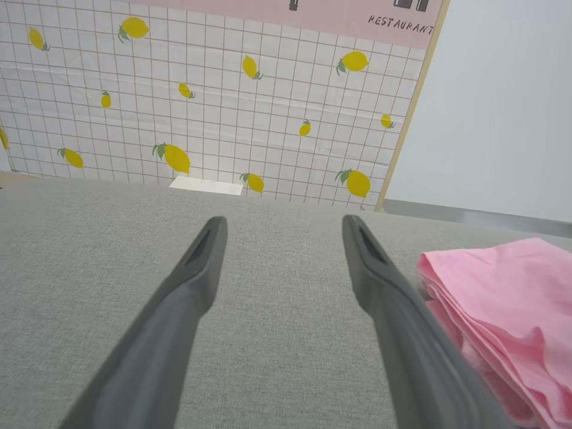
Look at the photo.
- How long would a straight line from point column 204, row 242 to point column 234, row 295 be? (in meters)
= 0.176
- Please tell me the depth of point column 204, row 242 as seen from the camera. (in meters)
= 0.092
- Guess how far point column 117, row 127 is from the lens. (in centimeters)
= 84.2
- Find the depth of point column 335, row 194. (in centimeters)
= 96.3
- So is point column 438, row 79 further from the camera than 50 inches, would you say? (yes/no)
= No
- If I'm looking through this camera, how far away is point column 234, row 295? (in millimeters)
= 255
